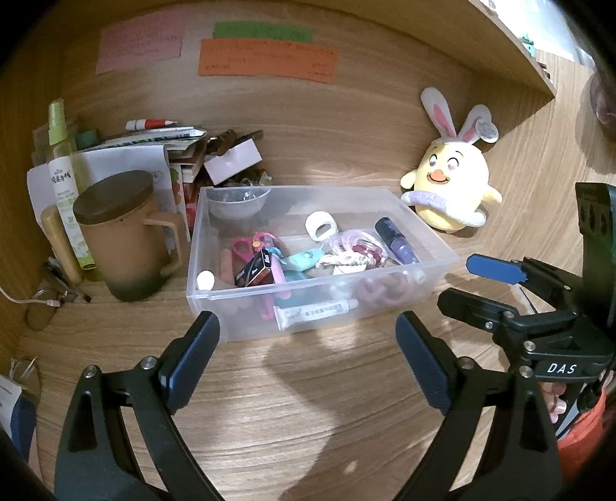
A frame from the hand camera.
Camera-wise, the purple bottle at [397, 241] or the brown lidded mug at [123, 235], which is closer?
The brown lidded mug.
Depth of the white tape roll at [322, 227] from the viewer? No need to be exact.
32 centimeters.
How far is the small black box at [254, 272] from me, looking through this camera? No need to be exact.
22 centimeters.
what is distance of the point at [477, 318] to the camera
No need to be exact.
11 centimeters.
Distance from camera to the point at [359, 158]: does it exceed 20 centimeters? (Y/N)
Y.
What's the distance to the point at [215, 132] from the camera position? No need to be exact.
31 centimeters.
